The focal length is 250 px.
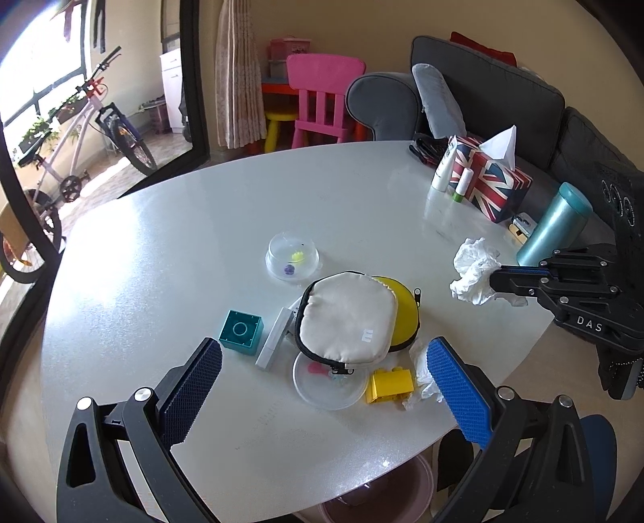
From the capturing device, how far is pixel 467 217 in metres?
0.378

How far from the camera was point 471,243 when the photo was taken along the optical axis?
188 millimetres

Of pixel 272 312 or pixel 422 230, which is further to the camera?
pixel 422 230

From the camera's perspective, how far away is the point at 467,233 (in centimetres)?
34.8

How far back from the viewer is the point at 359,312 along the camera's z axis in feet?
0.644

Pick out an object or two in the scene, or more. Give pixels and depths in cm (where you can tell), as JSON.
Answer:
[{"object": "teal bottle", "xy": [554, 225]}, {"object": "round white table", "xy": [169, 250], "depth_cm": 28.5}, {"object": "yellow toy block", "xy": [390, 386], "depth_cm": 17.3}, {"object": "yellow round case", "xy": [404, 317], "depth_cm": 21.5}, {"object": "grey zip pouch", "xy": [345, 322], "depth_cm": 19.3}, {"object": "Union Jack tissue box", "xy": [493, 181], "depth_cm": 34.4}]

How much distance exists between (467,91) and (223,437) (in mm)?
1314

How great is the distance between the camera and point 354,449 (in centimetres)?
16.6

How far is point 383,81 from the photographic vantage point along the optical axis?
1.766 feet

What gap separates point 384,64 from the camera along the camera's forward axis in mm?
1006

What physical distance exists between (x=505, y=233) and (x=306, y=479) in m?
0.473

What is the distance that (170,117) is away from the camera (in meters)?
1.583

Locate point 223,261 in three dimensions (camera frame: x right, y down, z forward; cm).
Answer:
(-12.3, -1.4, 27.9)

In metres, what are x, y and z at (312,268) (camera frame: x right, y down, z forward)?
(-0.015, -0.006, 0.279)

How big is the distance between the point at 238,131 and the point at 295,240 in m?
1.210

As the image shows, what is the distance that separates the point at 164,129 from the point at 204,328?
8.108ft

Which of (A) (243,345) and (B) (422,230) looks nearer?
(A) (243,345)

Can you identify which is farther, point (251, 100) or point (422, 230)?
point (251, 100)
